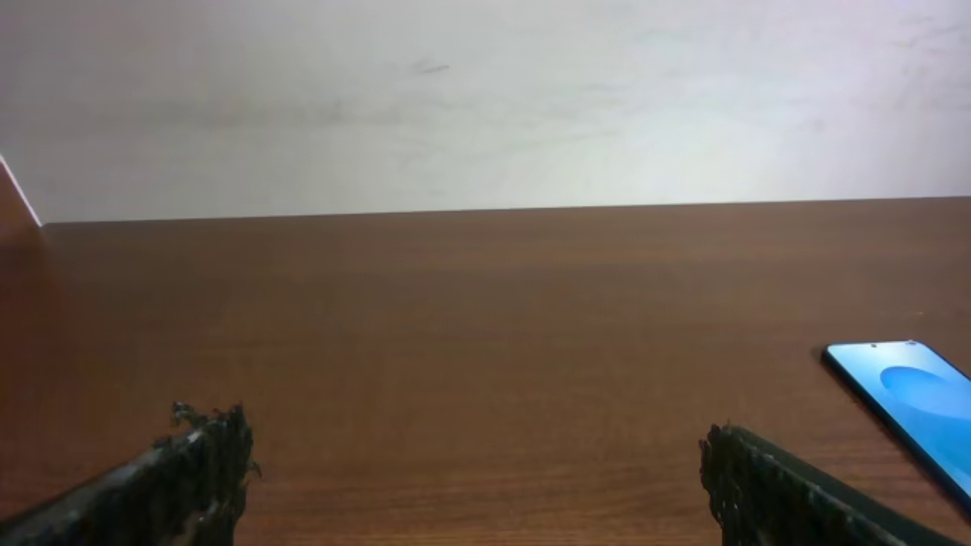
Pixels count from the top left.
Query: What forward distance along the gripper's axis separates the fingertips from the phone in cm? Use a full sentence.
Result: The forward offset of the phone from the gripper's fingertips along the gripper's axis is 19.6 cm.
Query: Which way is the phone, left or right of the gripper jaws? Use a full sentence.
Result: Relative to the end effector, the phone falls on the right.
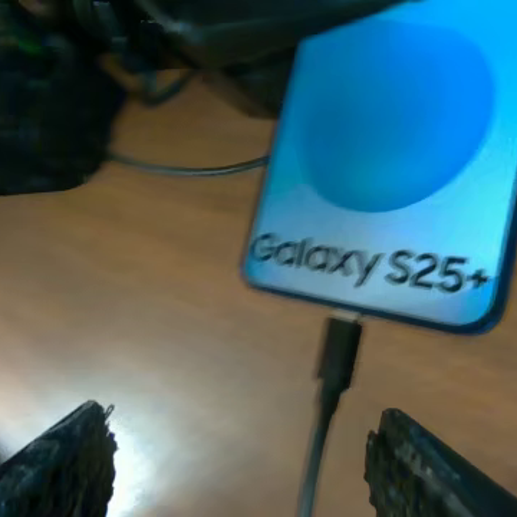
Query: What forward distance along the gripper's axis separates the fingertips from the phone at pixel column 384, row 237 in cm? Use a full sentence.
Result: The forward offset of the phone from the gripper's fingertips along the gripper's axis is 4.3 cm.
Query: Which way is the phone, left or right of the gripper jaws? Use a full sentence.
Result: Relative to the end effector, the phone falls on the right.
